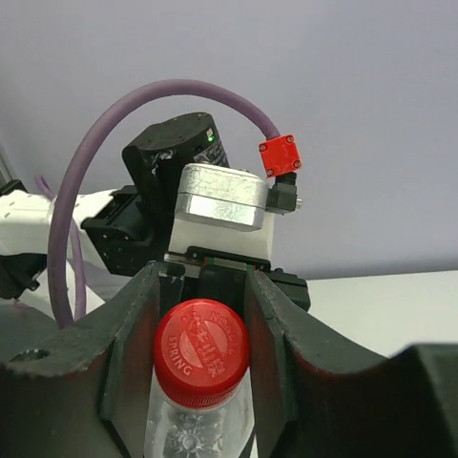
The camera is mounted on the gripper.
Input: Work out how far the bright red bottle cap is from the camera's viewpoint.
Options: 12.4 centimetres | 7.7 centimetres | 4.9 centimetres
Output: 12.4 centimetres
